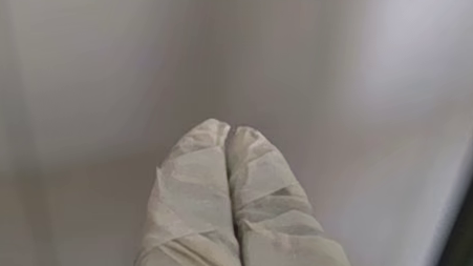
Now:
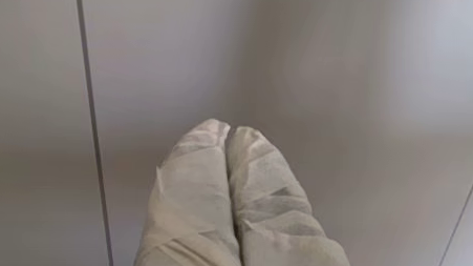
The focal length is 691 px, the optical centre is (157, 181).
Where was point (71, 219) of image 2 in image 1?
out of view
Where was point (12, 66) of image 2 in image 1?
out of view
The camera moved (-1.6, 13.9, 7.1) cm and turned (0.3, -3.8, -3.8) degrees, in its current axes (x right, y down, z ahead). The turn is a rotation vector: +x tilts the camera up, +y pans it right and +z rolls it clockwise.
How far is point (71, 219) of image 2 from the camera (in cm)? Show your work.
Same point in image 1: out of view, so can't triangulate
Depth: about 81.1 cm
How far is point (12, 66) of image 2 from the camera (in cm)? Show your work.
Same point in image 1: out of view, so can't triangulate
Depth: about 65.0 cm
